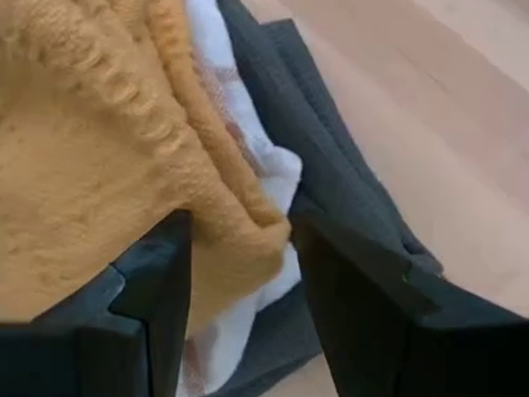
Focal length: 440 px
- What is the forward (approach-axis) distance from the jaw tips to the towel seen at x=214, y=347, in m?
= 0.02
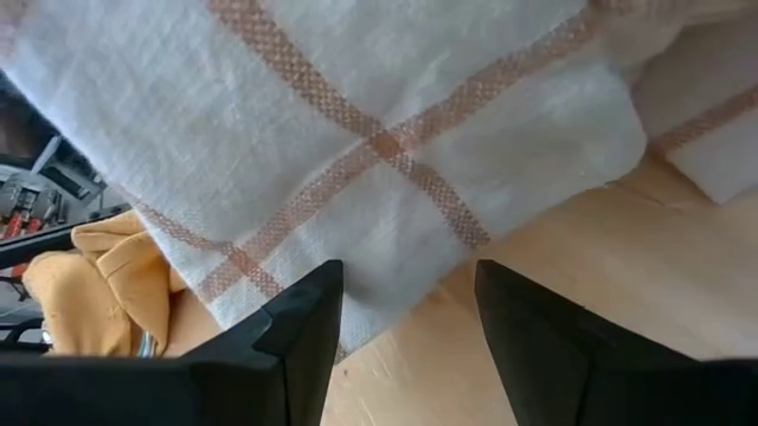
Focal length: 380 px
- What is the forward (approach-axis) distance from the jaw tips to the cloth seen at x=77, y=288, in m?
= 0.20
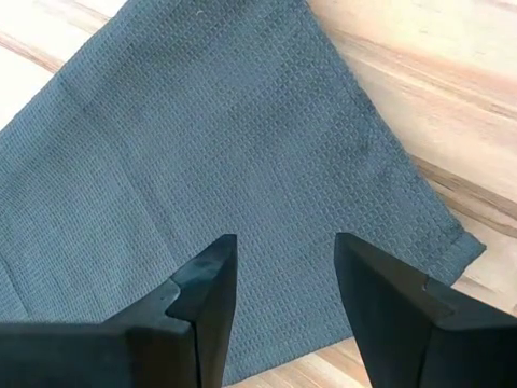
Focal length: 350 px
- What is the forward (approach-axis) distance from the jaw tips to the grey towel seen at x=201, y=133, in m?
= 0.13
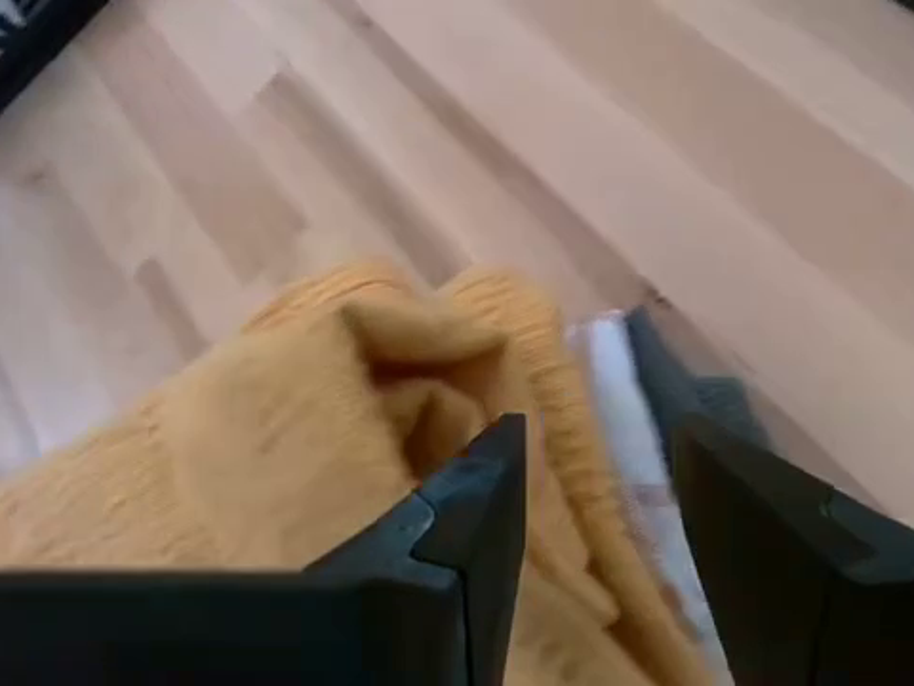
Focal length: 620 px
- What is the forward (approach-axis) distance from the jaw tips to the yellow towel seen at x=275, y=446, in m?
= 0.05
